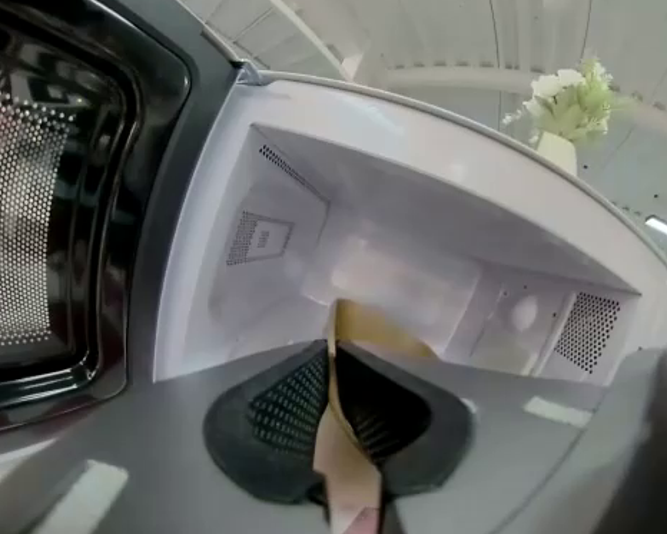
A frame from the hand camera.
### Can you tell how much farther the camera is from the spot at (x=407, y=57) than from the spot at (x=347, y=407) in cm?
144.6

### What's the distance from my viewpoint to the spot at (x=510, y=120) in cm?
28.9

### What's the length of the vector from the spot at (x=371, y=83) to the spot at (x=510, y=120) in cm?
235.9

### What's the distance from my viewpoint to the spot at (x=371, y=83) in cm?
187.4

### Which of the spot at (x=487, y=75) or the spot at (x=335, y=221) is the shorter distance from the camera?
spot at (x=335, y=221)

### How far do you reckon the spot at (x=407, y=57) is from the spot at (x=335, y=221) in cm?
249.7

### The spot at (x=451, y=304) — depth in cm?
34.1

